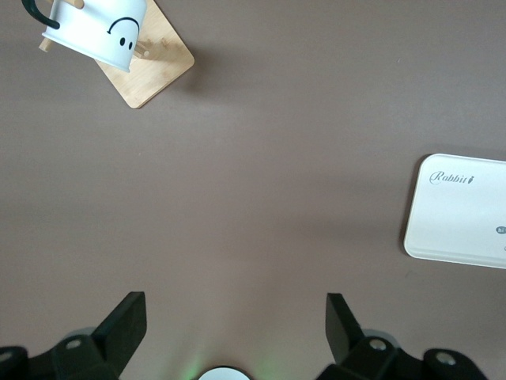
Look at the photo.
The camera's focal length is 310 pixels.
Q1. Suppose someone pokes the handle located at 37,15 so it slides left in the picture; does it go away from the centre or toward the centre of the frame?
A1. away from the centre

Q2. Suppose a robot must pull the handle located at 37,15, not push it, so it ends up further off-centre in the image. Which side of the handle located at 37,15 should the gripper hold, left or right?
A2. left

